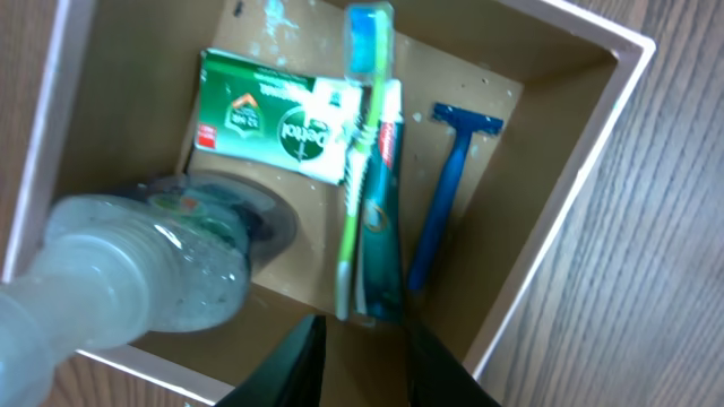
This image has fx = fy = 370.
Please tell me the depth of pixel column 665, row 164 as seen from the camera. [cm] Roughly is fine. 22 centimetres.
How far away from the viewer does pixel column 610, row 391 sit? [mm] 250 millimetres.
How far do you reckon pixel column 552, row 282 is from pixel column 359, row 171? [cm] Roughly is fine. 15 centimetres.
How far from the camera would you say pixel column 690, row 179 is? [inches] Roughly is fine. 9 inches.
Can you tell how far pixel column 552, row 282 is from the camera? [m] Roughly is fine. 0.24 metres.
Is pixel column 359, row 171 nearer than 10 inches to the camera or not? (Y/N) Y.
